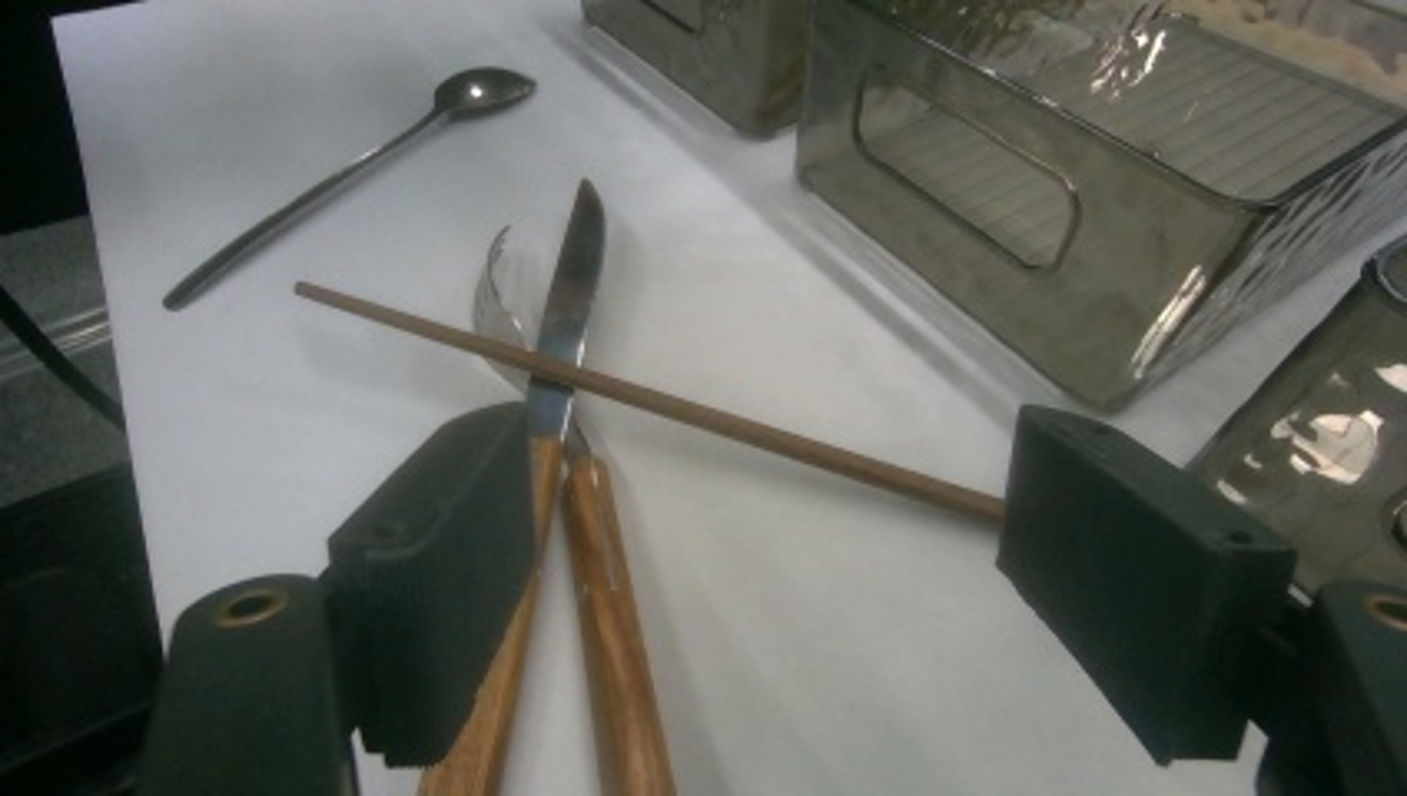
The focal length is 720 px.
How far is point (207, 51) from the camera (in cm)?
35.1
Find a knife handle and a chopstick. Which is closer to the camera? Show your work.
Knife handle: pixel (632, 754), depth ≈ 14.2 cm
Chopstick: pixel (930, 489), depth ≈ 19.4 cm
Depths: 14.2 < 19.4
Answer: knife handle
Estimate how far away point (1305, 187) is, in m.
0.160
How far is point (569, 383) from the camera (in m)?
0.205
